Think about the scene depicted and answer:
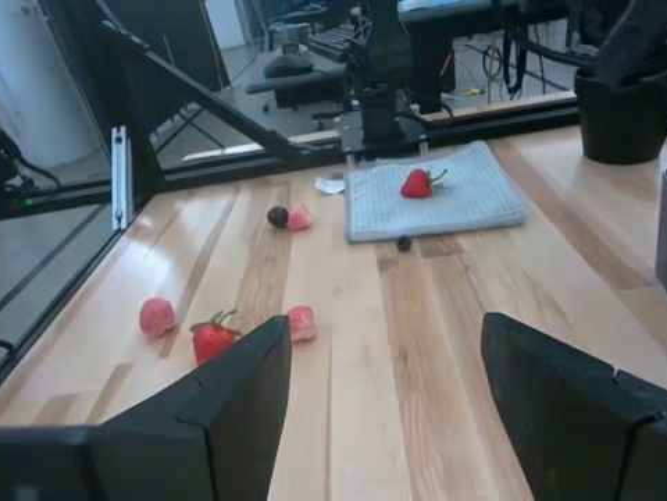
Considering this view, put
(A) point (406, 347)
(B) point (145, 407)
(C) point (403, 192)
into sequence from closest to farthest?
1. (B) point (145, 407)
2. (A) point (406, 347)
3. (C) point (403, 192)

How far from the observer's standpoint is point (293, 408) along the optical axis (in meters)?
0.301

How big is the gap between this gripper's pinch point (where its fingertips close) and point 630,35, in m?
0.205

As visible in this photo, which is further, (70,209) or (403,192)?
(70,209)

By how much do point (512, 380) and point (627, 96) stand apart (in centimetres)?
50.6

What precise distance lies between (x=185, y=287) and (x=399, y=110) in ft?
1.349

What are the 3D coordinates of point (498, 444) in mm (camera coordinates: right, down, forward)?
(93, 110, 252)

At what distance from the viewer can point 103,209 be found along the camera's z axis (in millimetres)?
681

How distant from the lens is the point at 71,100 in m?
3.515

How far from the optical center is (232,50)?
472.0 centimetres

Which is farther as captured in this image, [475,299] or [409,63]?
[409,63]

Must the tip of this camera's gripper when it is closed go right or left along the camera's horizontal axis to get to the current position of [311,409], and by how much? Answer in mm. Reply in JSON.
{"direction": "left", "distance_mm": 27}

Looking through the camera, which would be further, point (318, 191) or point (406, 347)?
point (318, 191)

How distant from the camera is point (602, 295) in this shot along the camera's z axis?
1.108 feet

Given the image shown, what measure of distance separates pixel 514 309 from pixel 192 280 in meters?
0.306

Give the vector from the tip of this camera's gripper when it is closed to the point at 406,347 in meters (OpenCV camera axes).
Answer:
(0.040, 0.052, 0.221)

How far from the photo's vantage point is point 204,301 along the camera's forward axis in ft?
1.398

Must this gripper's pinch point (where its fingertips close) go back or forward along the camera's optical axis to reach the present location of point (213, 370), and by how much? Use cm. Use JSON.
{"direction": "back", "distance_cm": 3.3}

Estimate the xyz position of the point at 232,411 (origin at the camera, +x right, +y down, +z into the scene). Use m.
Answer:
(-0.015, 0.024, 0.067)

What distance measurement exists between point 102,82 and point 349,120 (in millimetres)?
371

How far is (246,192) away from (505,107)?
1.391 feet

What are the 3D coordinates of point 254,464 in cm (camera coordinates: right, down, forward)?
(-1.3, 3.7, 7.7)

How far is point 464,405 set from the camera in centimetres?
27.8

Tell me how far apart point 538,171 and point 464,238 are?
0.176 m

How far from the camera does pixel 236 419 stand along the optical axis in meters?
0.069

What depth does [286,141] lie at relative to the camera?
672 millimetres

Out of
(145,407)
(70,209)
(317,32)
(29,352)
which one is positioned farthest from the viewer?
(317,32)
